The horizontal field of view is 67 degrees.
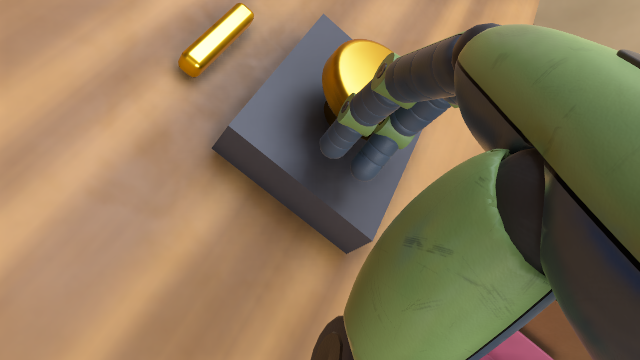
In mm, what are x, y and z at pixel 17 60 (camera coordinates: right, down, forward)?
(-132, -52, 210)

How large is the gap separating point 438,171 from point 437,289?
25.0 cm

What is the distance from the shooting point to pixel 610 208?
0.06 metres

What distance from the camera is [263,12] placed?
0.982 ft

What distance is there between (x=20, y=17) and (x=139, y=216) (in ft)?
0.35

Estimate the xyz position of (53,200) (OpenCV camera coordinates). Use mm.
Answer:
(-108, 8, 195)

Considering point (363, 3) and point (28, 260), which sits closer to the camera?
point (28, 260)

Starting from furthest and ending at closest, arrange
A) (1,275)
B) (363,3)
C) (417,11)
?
(417,11) → (363,3) → (1,275)

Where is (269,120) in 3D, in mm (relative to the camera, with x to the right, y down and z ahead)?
(-25, -29, 237)

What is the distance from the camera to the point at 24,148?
0.20m

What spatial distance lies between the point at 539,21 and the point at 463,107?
1492 mm

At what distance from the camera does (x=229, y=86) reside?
0.863 ft

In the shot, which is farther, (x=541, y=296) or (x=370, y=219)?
(x=370, y=219)

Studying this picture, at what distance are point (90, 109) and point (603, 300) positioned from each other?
216mm

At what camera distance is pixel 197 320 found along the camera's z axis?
20.5 centimetres

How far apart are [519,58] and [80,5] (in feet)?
0.72

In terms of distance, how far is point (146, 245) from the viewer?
20.7cm

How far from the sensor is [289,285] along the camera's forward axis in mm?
234

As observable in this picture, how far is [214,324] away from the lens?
208mm

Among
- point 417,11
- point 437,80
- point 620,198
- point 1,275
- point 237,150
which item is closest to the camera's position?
point 620,198

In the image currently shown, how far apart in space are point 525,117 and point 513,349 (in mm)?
1439

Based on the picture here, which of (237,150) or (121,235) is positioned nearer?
(121,235)

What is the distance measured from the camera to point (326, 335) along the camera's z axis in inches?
4.46
